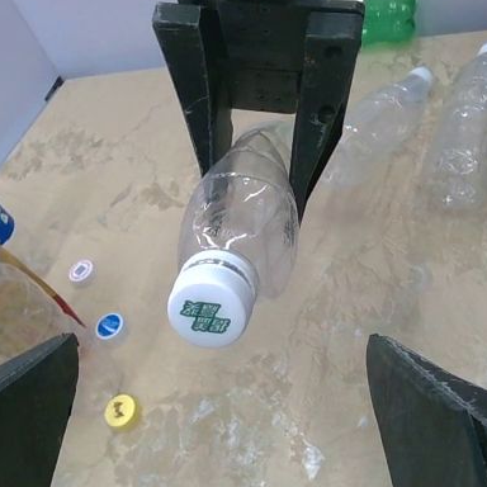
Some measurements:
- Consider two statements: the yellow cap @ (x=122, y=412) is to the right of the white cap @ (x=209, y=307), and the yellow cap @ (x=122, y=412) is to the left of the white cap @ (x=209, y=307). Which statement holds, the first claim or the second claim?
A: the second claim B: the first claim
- A: the second claim
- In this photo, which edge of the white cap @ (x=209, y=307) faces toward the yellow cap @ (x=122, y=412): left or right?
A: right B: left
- B: left
